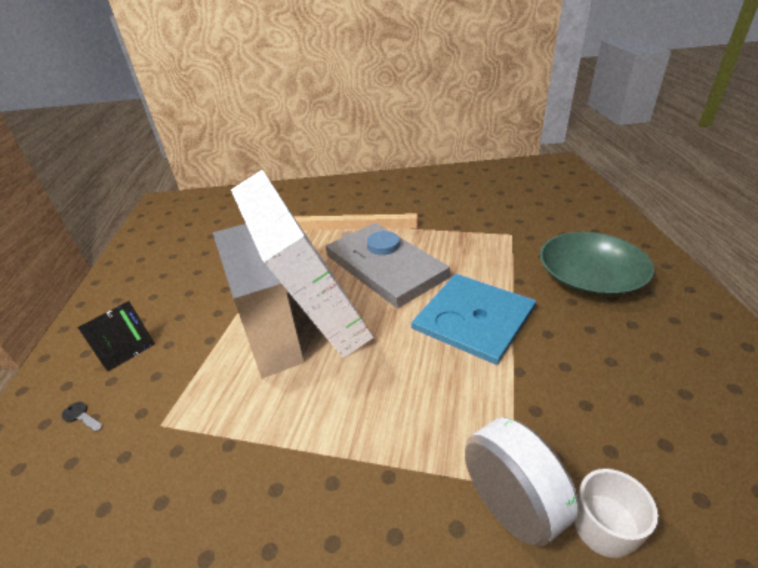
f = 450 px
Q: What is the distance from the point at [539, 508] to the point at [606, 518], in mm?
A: 94
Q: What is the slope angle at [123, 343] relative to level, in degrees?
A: 73
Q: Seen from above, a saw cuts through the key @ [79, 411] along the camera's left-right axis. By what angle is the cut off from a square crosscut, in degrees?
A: 48
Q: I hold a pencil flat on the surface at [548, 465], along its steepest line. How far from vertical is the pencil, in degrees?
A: 67
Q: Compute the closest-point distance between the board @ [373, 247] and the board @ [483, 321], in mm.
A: 8
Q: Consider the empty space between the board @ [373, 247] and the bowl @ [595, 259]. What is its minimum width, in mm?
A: 113
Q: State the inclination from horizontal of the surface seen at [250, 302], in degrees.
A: 89
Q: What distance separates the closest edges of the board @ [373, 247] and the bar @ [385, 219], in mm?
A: 11
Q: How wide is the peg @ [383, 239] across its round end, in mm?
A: 46
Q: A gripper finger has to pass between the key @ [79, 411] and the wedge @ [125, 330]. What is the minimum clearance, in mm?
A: 43
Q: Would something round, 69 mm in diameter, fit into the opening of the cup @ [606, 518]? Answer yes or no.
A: no
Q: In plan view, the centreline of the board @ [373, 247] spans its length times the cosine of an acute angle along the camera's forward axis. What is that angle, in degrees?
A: 35
